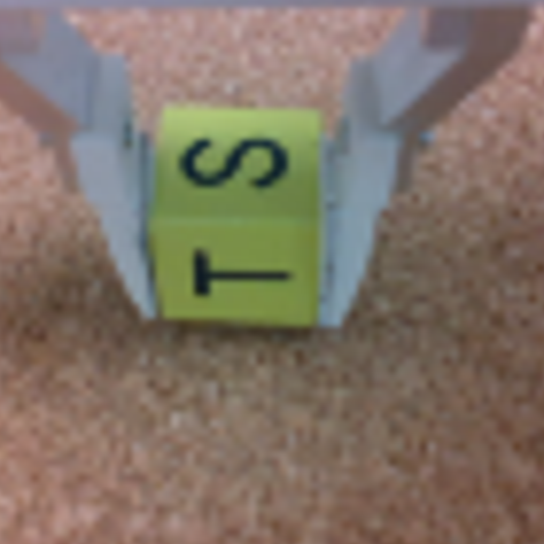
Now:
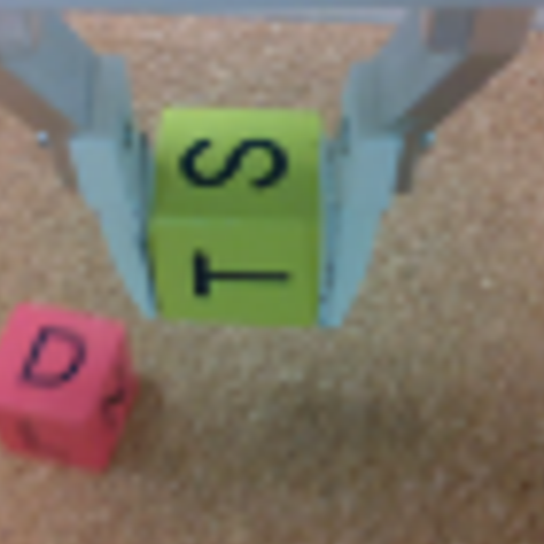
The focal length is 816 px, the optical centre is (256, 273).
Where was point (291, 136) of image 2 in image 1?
moved
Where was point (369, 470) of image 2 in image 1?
out of view
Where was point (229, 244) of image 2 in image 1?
moved
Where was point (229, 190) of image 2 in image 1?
moved
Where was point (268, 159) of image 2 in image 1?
moved
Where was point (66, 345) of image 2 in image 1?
out of view
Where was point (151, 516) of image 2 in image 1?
out of view
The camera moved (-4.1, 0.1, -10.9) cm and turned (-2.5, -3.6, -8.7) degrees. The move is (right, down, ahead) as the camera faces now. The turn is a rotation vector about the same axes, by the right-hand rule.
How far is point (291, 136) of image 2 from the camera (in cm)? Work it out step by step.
Same point in image 1: it moved, so can't triangulate
Depth by eye: about 16.8 cm
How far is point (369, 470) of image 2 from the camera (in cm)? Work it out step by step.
Same point in image 1: out of view, so can't triangulate
Depth by eye: about 25.5 cm
